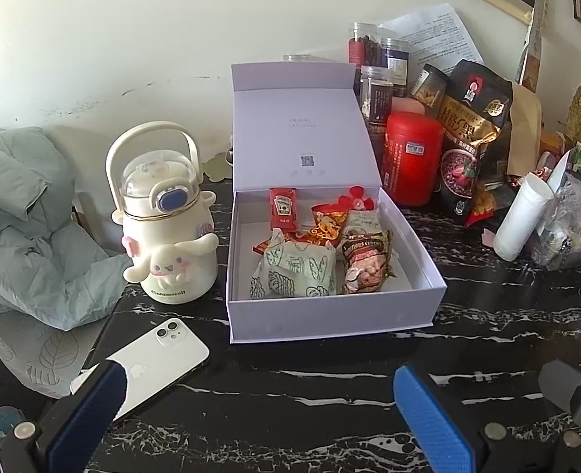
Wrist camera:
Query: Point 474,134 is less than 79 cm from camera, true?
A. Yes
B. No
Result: A.
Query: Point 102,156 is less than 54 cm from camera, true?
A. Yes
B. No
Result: B.
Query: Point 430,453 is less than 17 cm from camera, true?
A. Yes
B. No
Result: A.
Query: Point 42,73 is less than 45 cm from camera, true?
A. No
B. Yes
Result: A.
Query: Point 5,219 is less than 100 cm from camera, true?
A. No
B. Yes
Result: B.
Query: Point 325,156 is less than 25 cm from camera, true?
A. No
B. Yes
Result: A.
